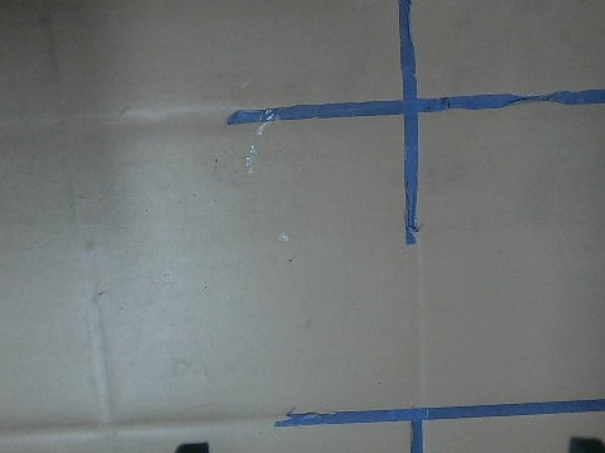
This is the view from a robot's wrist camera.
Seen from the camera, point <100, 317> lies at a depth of 46.5 cm.
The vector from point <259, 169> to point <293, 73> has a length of 7.3 cm.
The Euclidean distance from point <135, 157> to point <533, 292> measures 31.7 cm.
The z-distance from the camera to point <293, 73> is 42.7 cm.
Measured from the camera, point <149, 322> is 46.3 cm away.
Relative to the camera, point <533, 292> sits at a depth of 44.1 cm.
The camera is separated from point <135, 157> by 44.3 cm.
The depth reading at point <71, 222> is 45.4 cm.
